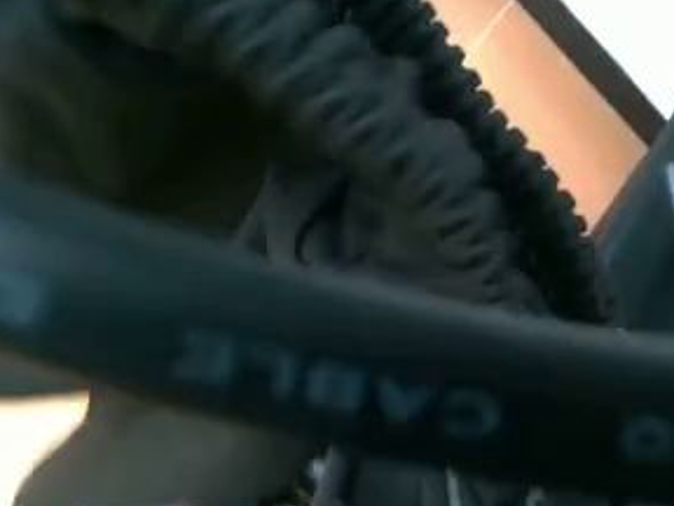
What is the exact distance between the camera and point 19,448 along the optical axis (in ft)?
3.585

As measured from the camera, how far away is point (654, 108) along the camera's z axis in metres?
1.578

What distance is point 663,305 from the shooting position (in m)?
0.420

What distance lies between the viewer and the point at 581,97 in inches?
63.88

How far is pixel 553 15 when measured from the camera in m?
1.582

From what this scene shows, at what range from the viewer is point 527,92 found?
157.0cm

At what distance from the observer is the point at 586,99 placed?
1.623 meters

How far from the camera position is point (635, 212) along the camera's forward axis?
442 millimetres
